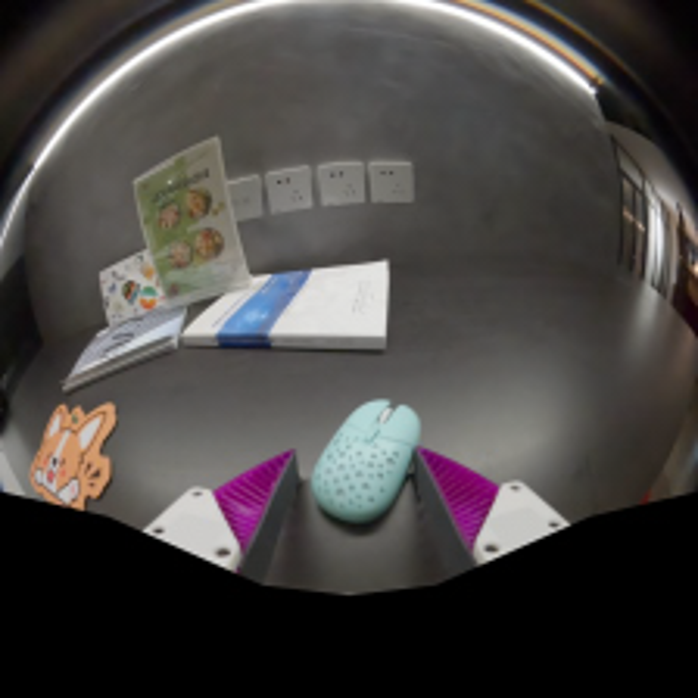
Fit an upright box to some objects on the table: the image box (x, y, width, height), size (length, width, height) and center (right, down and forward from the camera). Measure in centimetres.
1. mint green computer mouse: [312, 399, 109, 125], [8.4, 4.9, 4.8], [1.5, 7.7, 16.6] cm

